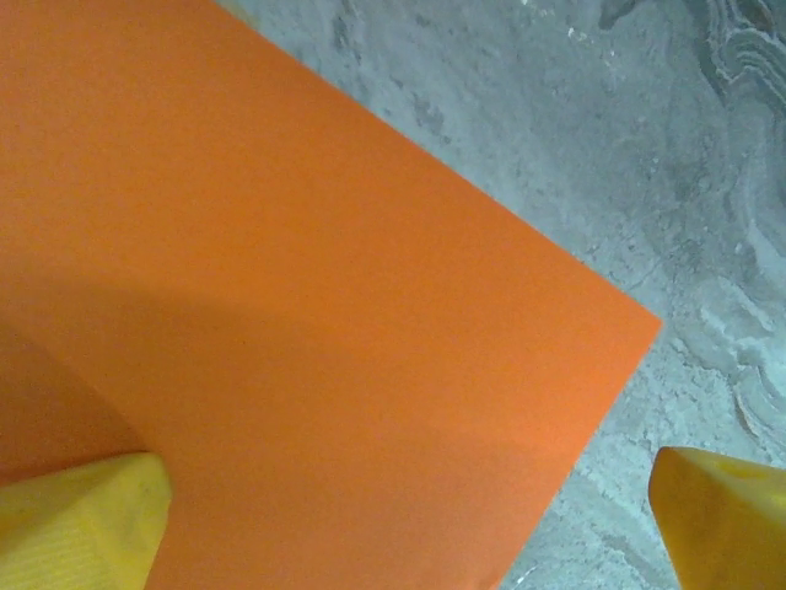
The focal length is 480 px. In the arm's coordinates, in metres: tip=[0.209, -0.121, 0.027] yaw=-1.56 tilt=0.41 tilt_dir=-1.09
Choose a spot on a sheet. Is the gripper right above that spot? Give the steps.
Sheet: pixel (283, 320)
Spot straight below the gripper: (381, 437)
Offset right in the image: about -0.020 m
Offset up in the image: about 0.030 m
Image right, in the arm's axes = (cos(yaw), sin(yaw)) = (cos(-1.56), sin(-1.56)) = (0.011, -1.000)
Image up, in the arm's axes = (-sin(yaw), cos(yaw)) = (1.000, 0.011)
Move = offset right * image right + offset up * image up = -0.020 * (0.011, -1.000) + 0.030 * (1.000, 0.011) = (0.030, 0.020) m
Target = tip + move = (0.209, -0.121) + (0.030, 0.020) = (0.239, -0.101) m
Distance to move = sqrt(0.030^2 + 0.020^2) = 0.036 m
Lined up (within 0.02 m)? 0.036 >= 0.02, so no
